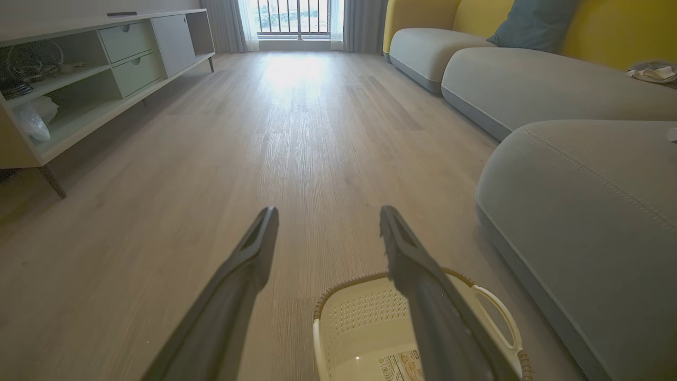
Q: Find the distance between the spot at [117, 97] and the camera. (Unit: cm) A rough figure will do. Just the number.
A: 112
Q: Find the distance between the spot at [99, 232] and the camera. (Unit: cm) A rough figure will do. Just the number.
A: 74
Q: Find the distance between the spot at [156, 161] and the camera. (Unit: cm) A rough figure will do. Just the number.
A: 106
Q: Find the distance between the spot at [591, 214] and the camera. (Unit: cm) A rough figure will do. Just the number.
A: 41
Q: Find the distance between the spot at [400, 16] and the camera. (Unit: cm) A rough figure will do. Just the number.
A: 244
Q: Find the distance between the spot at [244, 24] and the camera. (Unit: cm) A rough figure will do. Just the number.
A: 298
